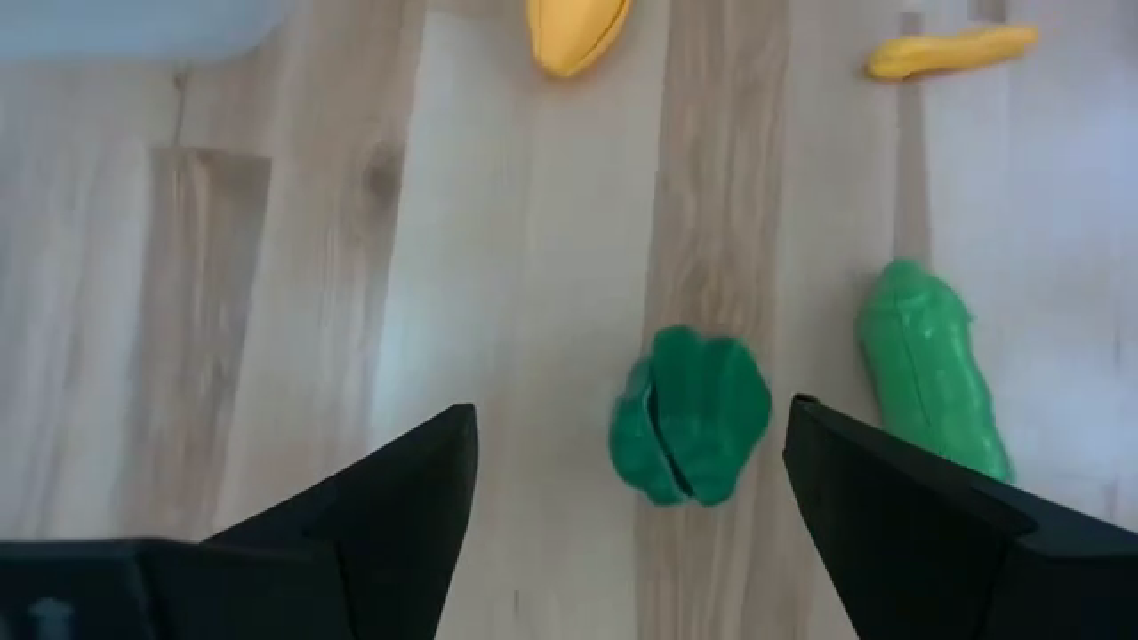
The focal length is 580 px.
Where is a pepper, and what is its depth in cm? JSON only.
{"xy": [690, 413], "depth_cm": 15.0}
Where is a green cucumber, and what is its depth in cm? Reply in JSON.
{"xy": [927, 367], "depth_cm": 17.9}
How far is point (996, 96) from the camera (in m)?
0.220
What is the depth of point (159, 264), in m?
0.187
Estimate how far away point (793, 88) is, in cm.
21.3
